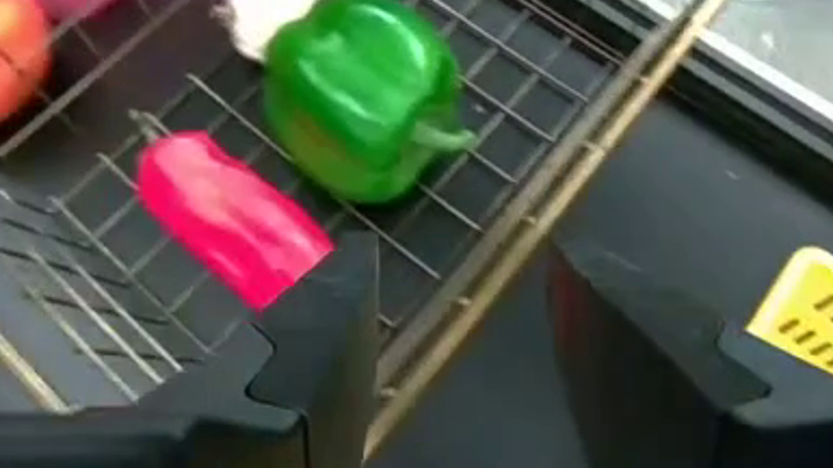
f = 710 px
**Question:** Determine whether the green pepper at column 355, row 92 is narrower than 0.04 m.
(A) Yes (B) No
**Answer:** (B) No

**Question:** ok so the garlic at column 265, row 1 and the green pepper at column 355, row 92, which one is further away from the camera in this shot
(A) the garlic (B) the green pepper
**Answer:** (A) the garlic

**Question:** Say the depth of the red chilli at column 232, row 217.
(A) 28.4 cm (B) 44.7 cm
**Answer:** (A) 28.4 cm

